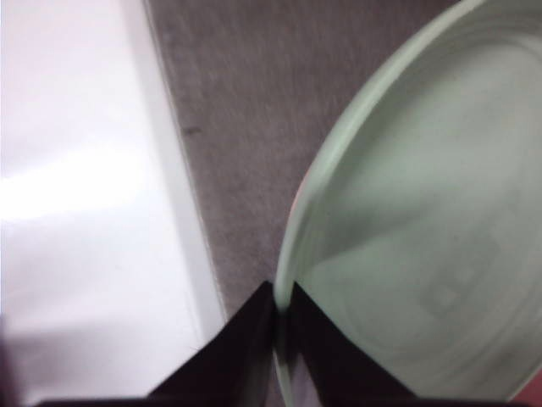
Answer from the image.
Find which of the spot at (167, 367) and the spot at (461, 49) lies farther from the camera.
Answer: spot at (167, 367)
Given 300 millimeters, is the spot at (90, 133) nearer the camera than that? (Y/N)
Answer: Y
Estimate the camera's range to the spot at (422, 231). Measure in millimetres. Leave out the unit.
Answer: 155
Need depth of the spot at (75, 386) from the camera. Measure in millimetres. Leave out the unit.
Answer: 218
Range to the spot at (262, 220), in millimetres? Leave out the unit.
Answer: 229
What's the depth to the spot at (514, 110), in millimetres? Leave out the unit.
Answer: 154
